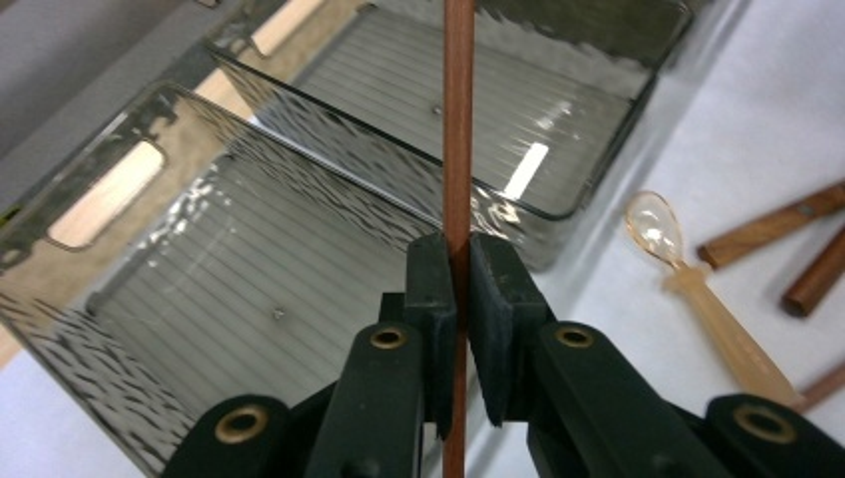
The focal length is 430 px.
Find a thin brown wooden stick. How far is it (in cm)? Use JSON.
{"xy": [455, 202], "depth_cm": 9.2}
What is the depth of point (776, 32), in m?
0.312
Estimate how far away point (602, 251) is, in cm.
26.3
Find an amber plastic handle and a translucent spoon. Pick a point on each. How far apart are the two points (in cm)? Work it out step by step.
Amber plastic handle: at (762, 379), depth ≈ 21.3 cm
Translucent spoon: at (650, 216), depth ≈ 26.8 cm
Difference in the image plane ≈ 8.8 cm
Depth difference = 26.8 − 21.3 = 5.5 cm
Total distance = √(difference in the image plane² + depth difference²) = √(8.8² + 5.5²) = 10.4 cm
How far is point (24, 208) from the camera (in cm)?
24.6
